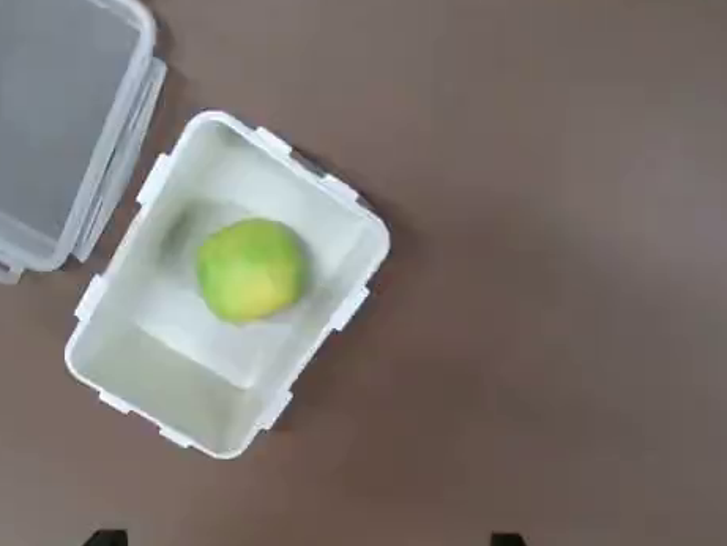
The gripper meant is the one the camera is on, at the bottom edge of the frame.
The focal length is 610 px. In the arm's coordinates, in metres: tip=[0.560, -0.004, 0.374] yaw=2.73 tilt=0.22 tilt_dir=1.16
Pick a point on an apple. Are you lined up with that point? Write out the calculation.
Apple: at (251, 269)
Going straight down, the gripper lands at: (342, 251)
Error right in the image ≈ -0.066 m
Error up in the image ≈ -0.001 m
Image right, in the arm's axes = (cos(yaw), sin(yaw)) = (cos(2.73), sin(2.73)) = (-0.916, 0.400)
Image up, in the arm's axes = (-sin(yaw), cos(yaw)) = (-0.400, -0.916)
Move = error right · image right + error up · image up = -0.066 · (-0.916, 0.400) + (-0.001) · (-0.400, -0.916) = (0.061, -0.025) m
Goal = tip + move = (0.560, -0.004) + (0.061, -0.025) = (0.621, -0.029) m
Length of the move = √(0.061² + (-0.025)²) = 0.066 m
Lined up (within 0.02 m)? 0.066 ≥ 0.02, so no
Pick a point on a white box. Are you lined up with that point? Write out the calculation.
White box: at (175, 382)
Going straight down, the gripper lands at: (342, 251)
Error right in the image ≈ -0.138 m
Error up in the image ≈ -0.101 m
Image right, in the arm's axes = (cos(yaw), sin(yaw)) = (cos(2.73), sin(2.73)) = (-0.916, 0.400)
Image up, in the arm's axes = (-sin(yaw), cos(yaw)) = (-0.400, -0.916)
Move = error right · image right + error up · image up = -0.138 · (-0.916, 0.400) + (-0.101) · (-0.400, -0.916) = (0.167, 0.037) m
Goal = tip + move = (0.560, -0.004) + (0.167, 0.037) = (0.727, 0.033) m
Length of the move = √(0.167² + 0.037²) = 0.171 m
Lined up (within 0.02 m)? 0.171 ≥ 0.02, so no
